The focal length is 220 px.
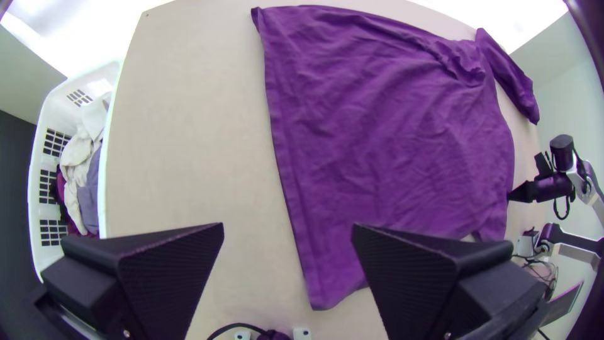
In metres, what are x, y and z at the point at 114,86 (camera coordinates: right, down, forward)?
(-0.338, -0.171, 0.299)

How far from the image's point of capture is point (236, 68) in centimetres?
30.8

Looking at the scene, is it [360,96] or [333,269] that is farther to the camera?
[360,96]

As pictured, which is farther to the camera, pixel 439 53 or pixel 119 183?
pixel 439 53

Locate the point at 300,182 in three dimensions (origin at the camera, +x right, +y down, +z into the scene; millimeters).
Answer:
(18, 12, 287)

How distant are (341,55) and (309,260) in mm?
318

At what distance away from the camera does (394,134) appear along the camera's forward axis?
30.3 cm

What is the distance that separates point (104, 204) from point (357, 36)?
0.534 metres

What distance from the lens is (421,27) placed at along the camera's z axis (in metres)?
0.348

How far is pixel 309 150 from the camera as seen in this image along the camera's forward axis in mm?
293

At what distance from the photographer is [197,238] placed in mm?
79

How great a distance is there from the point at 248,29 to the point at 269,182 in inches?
10.76

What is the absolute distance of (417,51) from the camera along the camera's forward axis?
0.326 metres

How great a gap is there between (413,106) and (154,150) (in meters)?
0.425

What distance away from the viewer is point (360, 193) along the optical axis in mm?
291

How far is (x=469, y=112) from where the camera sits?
31.6 cm

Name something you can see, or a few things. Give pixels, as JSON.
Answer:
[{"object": "white basket", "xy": [68, 165]}]
